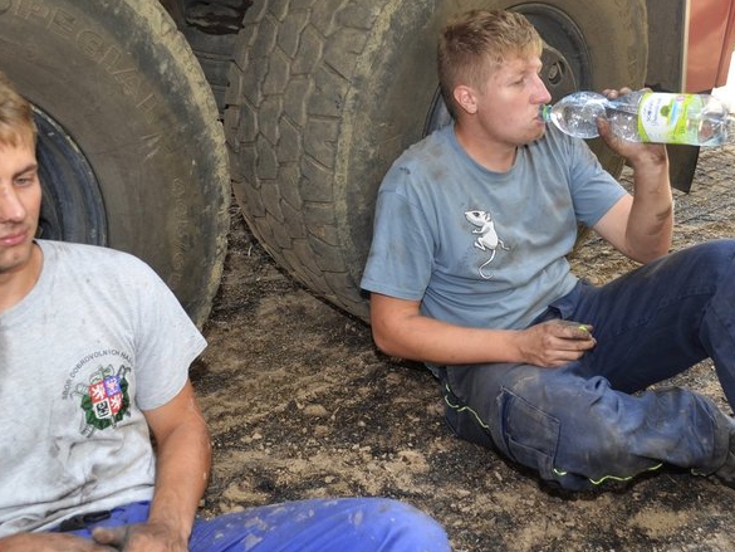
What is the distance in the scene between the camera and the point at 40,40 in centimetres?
207

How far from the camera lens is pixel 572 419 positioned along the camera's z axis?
2.43 metres

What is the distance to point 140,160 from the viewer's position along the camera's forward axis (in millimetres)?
2303

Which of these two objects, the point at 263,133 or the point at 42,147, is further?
the point at 263,133

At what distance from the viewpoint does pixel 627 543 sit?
2461mm

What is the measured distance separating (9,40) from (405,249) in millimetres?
1077

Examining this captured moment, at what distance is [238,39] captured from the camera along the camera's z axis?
290 centimetres

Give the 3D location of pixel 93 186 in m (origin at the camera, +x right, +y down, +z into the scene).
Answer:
(-0.61, -0.20, 2.27)

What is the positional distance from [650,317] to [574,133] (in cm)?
64

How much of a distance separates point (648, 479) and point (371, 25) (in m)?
1.39

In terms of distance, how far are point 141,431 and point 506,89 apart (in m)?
1.24

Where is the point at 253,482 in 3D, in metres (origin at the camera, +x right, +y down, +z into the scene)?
(-0.29, 0.53, 2.65)

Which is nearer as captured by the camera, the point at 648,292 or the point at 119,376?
the point at 119,376

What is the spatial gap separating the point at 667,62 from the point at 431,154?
147 centimetres

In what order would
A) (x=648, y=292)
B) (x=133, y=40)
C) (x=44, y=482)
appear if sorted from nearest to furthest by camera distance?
(x=44, y=482), (x=133, y=40), (x=648, y=292)

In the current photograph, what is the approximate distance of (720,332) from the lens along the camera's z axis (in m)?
2.49

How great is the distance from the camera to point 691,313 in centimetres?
259

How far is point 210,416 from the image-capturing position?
292 cm

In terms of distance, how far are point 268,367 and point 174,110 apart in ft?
3.61

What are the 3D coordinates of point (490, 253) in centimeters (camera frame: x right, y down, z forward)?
(32, -6, 269)

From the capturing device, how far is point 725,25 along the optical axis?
398 cm

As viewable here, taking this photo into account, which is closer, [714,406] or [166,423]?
[166,423]

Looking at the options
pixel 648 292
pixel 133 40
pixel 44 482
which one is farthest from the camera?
pixel 648 292
